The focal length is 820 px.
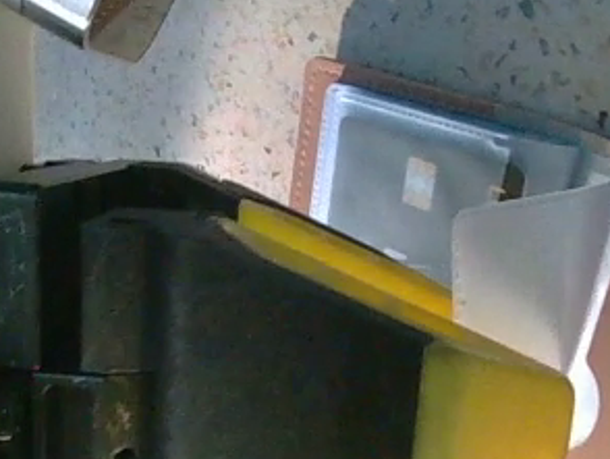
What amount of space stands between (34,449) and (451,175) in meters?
0.109

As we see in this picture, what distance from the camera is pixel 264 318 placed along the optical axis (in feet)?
0.335

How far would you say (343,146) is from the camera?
7.98 inches

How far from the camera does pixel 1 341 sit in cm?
10.4

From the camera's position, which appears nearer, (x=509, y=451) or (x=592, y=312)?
(x=509, y=451)

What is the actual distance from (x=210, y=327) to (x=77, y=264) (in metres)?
0.024

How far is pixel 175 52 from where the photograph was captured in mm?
280

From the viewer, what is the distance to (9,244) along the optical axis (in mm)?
103

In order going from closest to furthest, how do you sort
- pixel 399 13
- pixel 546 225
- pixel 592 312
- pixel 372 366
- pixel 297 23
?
pixel 372 366, pixel 546 225, pixel 592 312, pixel 399 13, pixel 297 23

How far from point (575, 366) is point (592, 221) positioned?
0.120 ft

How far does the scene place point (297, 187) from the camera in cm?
23.9

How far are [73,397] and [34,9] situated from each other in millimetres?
53

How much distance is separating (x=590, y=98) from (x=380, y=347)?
0.093 m

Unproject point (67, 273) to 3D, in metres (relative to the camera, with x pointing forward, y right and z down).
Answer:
(0.112, -0.033, 0.006)

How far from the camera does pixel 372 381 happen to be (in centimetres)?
10.3

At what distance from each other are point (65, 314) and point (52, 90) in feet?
0.875

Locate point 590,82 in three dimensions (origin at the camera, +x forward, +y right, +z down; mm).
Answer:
(170, 57, -29)

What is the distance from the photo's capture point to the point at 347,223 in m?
0.205

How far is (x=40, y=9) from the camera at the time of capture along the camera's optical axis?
0.369 feet

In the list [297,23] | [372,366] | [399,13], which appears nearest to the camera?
[372,366]

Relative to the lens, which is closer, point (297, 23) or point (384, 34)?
point (384, 34)

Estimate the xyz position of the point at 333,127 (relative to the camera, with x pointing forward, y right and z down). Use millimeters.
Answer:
(208, 7, -25)

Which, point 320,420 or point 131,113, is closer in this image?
point 320,420
